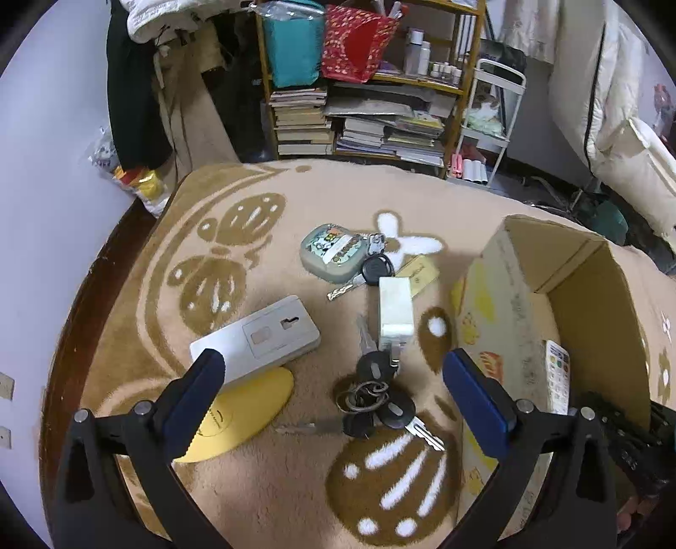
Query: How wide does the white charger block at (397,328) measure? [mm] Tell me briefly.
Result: Roughly 25 millimetres.
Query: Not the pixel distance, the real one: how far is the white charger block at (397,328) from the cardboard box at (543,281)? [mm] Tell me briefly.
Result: Somewhere around 183 millimetres.
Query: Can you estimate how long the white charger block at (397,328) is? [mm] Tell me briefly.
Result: 53 millimetres, roughly.
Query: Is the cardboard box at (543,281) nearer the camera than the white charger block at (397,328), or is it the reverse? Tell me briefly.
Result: the white charger block
